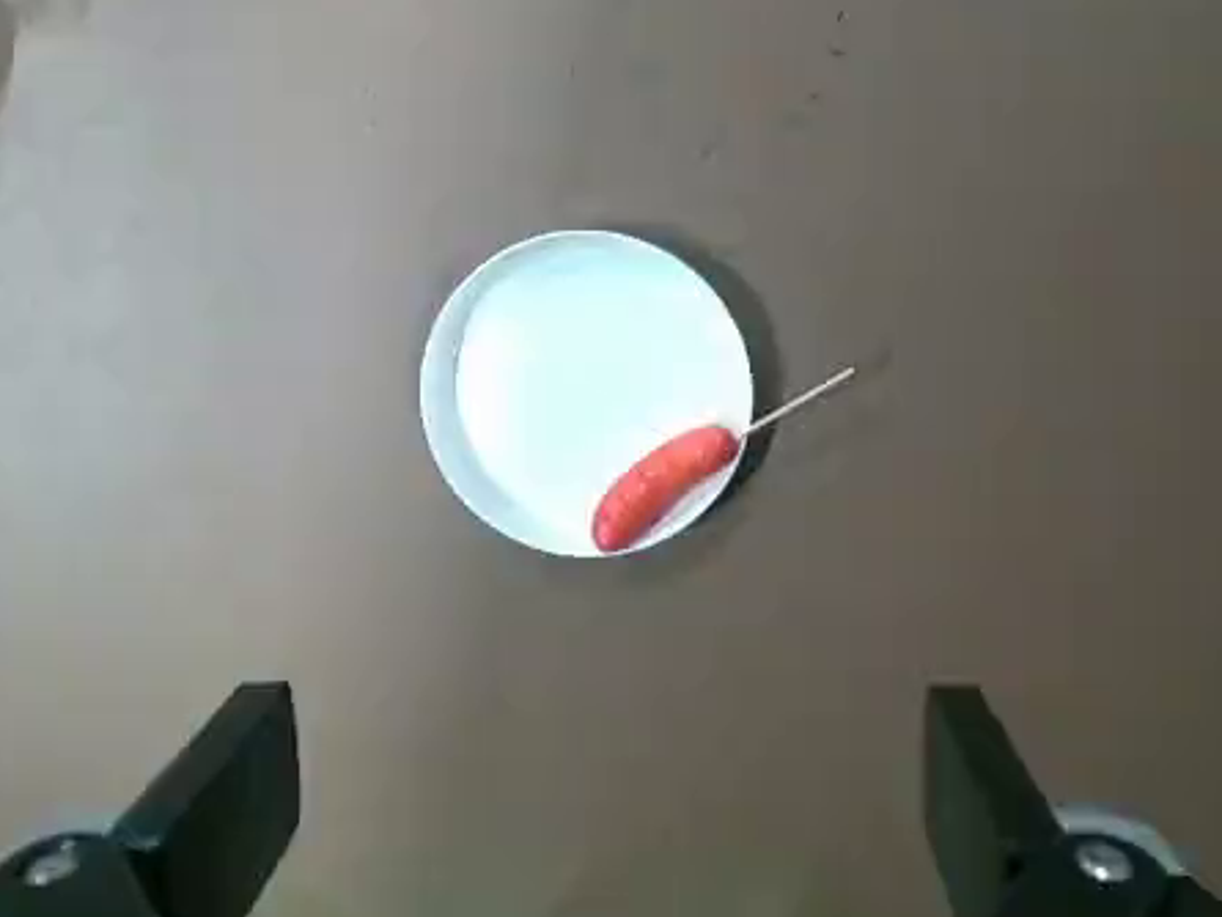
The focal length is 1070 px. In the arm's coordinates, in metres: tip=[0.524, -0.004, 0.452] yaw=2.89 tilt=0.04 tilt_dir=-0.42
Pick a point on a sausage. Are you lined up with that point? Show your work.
Sausage: pixel (682, 462)
Going straight down, the gripper lands at: (693, 336)
Offset right in the picture ≈ -0.006 m
Offset up in the picture ≈ -0.066 m
Picture right, in the arm's axes = (cos(yaw), sin(yaw)) = (cos(2.89), sin(2.89)) = (-0.969, 0.249)
Picture up, in the arm's axes = (-sin(yaw), cos(yaw)) = (-0.249, -0.969)
Move = offset right * picture right + offset up * picture up = -0.006 * (-0.969, 0.249) + (-0.066) * (-0.249, -0.969) = (0.022, 0.062) m
Target = tip + move = (0.524, -0.004) + (0.022, 0.062) = (0.546, 0.058) m
Length of the move = sqrt(0.022^2 + 0.062^2) = 0.066 m
Lined up (within 0.02 m)? 0.066 >= 0.02, so no
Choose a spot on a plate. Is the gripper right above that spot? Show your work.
Plate: pixel (583, 347)
Going straight down, the gripper lands at: (693, 336)
Offset right in the picture ≈ -0.061 m
Offset up in the picture ≈ -0.006 m
Picture right, in the arm's axes = (cos(yaw), sin(yaw)) = (cos(2.89), sin(2.89)) = (-0.969, 0.249)
Picture up, in the arm's axes = (-sin(yaw), cos(yaw)) = (-0.249, -0.969)
Move = offset right * picture right + offset up * picture up = -0.061 * (-0.969, 0.249) + (-0.006) * (-0.249, -0.969) = (0.061, -0.009) m
Target = tip + move = (0.524, -0.004) + (0.061, -0.009) = (0.585, -0.013) m
Length of the move = sqrt(0.061^2 + (-0.009)^2) = 0.062 m
Lined up (within 0.02 m)? 0.062 >= 0.02, so no
